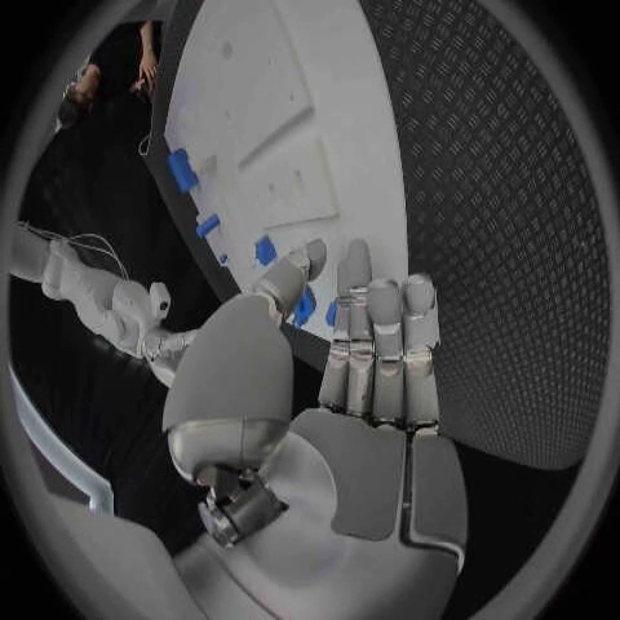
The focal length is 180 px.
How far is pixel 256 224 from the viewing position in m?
0.194

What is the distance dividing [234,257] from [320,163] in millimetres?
231

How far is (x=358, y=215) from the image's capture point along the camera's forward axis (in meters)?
0.121

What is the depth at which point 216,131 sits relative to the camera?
0.446ft

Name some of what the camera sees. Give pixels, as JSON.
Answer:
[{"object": "board", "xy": [299, 105]}]

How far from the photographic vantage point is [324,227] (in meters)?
0.147

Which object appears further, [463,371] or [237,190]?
[237,190]

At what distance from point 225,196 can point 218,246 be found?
0.361 feet

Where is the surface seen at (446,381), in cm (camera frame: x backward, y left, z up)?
(-16.0, -15.3, -6.5)

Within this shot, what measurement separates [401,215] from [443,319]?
0.267 feet

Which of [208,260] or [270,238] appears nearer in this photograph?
[270,238]

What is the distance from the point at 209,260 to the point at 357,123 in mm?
488

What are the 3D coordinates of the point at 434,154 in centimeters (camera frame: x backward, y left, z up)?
(-6.9, -6.9, 7.2)

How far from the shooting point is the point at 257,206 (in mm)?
172

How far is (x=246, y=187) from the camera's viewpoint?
0.541ft

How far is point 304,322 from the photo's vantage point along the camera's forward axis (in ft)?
0.820

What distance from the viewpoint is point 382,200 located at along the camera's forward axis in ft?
0.343

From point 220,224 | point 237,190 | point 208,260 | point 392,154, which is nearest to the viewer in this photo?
point 392,154
